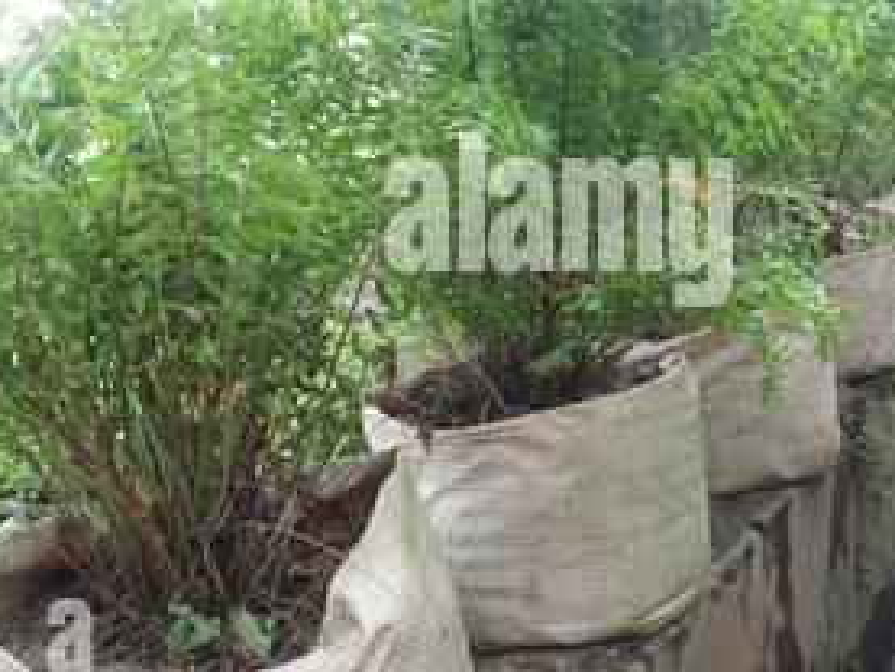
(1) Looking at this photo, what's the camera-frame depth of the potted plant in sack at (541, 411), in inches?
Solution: Approx. 78.6 inches
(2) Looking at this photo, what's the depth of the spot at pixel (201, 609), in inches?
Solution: Approx. 68.9 inches
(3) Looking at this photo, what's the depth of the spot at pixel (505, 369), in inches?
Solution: Approx. 82.4 inches
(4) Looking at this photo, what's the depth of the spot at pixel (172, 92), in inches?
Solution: Approx. 62.9 inches
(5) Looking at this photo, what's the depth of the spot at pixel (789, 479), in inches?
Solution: Approx. 97.5 inches
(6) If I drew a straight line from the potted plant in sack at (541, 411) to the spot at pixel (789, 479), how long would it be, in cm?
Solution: Approx. 57.9 centimetres
